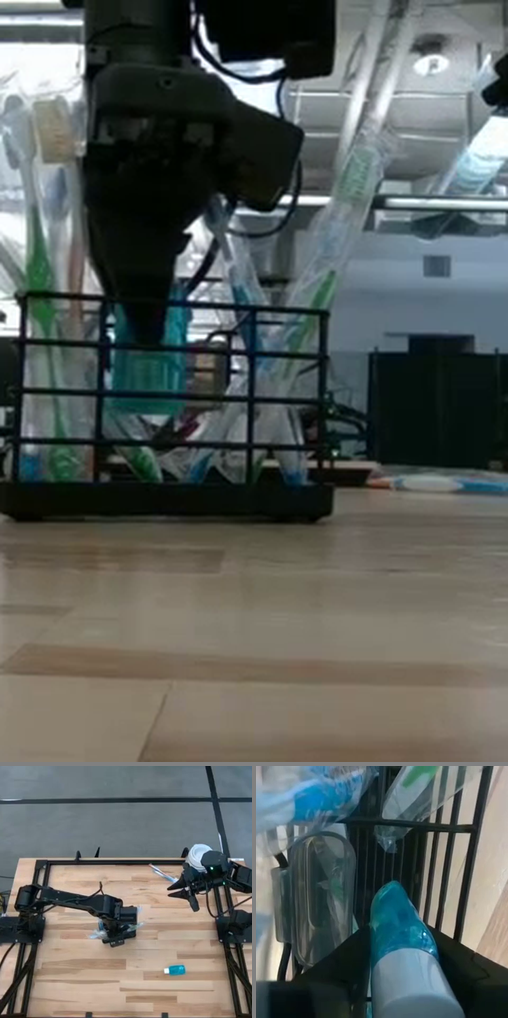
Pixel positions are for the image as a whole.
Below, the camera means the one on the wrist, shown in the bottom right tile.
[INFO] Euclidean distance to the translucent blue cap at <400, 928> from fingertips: 2.8 cm
